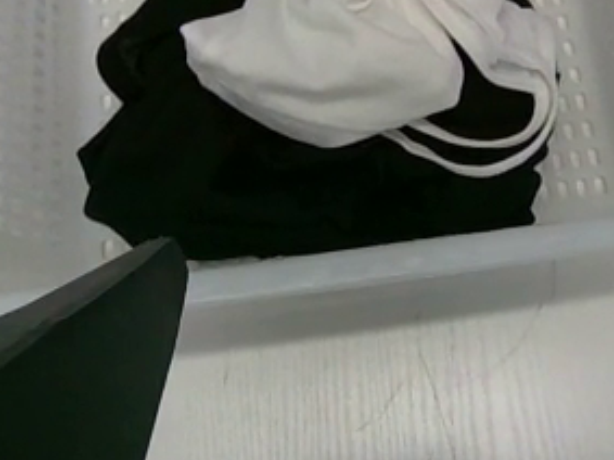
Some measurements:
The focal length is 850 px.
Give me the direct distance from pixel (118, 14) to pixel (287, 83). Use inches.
Measured point to point, pixel (118, 14) and pixel (287, 83) are 7.7 inches apart.
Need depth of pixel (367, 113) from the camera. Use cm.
From the lens, pixel (367, 113) is about 31.5 centimeters away.
